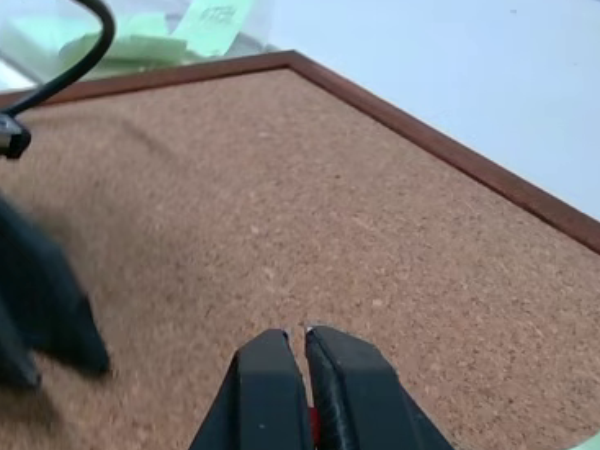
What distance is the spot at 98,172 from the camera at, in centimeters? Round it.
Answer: 25
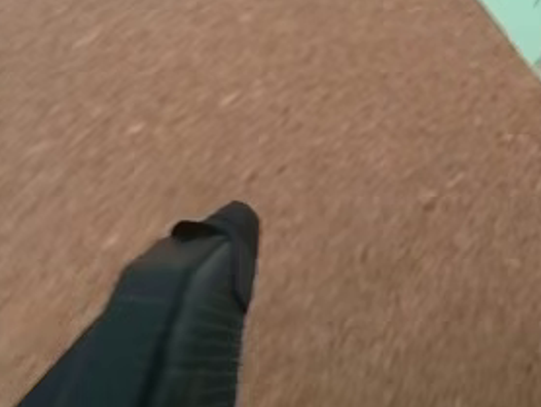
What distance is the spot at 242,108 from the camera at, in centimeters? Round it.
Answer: 21
